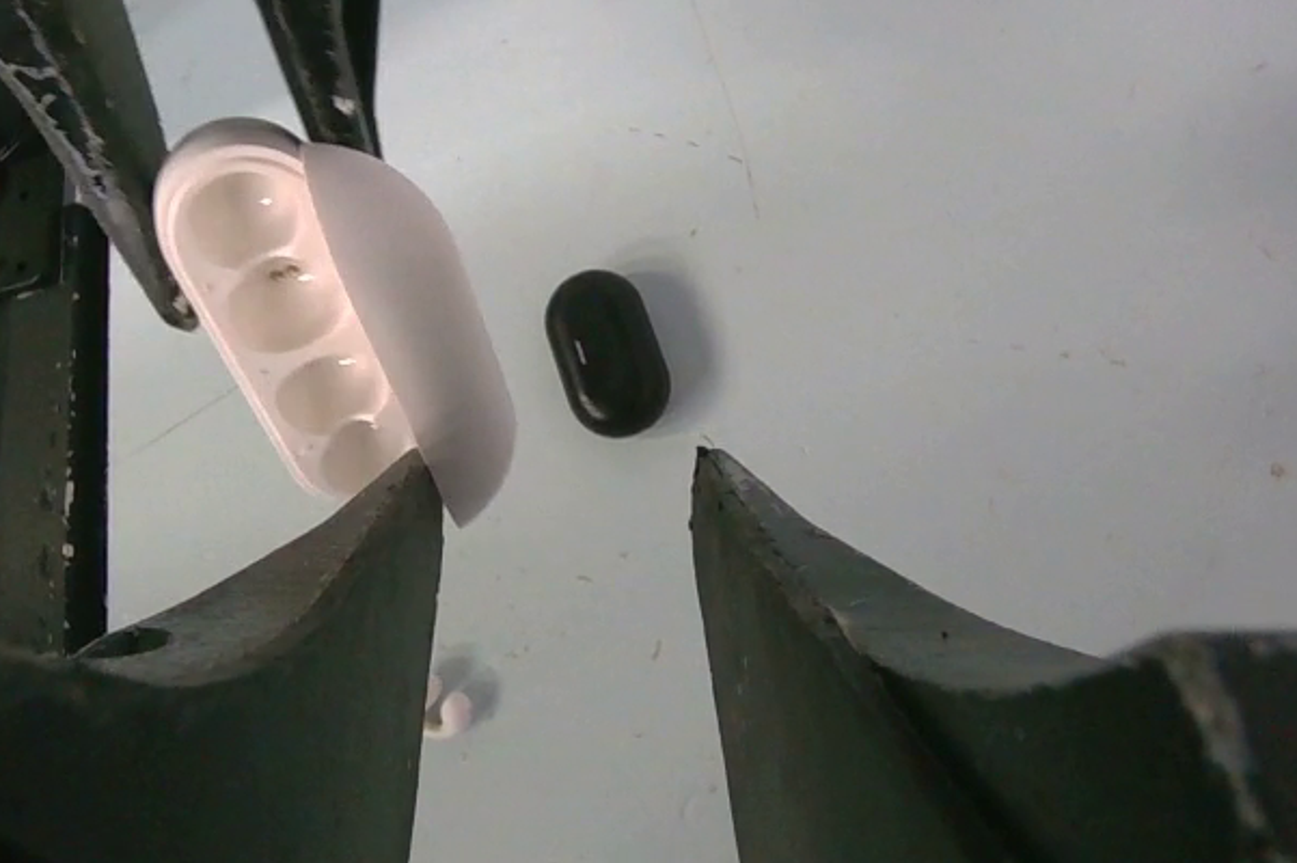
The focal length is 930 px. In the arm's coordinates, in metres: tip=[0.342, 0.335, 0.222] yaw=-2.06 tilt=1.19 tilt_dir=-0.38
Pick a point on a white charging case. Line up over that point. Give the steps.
White charging case: pixel (305, 240)
Going straight down, the gripper lands at: (711, 565)
Error right in the picture ≈ -0.028 m
Error up in the picture ≈ 0.026 m
Picture right, in the arm's axes = (cos(yaw), sin(yaw)) = (cos(-2.06), sin(-2.06)) = (-0.470, -0.883)
Picture up, in the arm's axes = (-sin(yaw), cos(yaw)) = (0.883, -0.470)
Move = error right × picture right + error up × picture up = -0.028 × (-0.470, -0.883) + 0.026 × (0.883, -0.470) = (0.036, 0.013) m
Goal = tip + move = (0.342, 0.335) + (0.036, 0.013) = (0.378, 0.348) m
Length of the move = √(0.036² + 0.013²) = 0.038 m
Lined up before moving (within 0.02 m)? 0.038 ≥ 0.02, so no
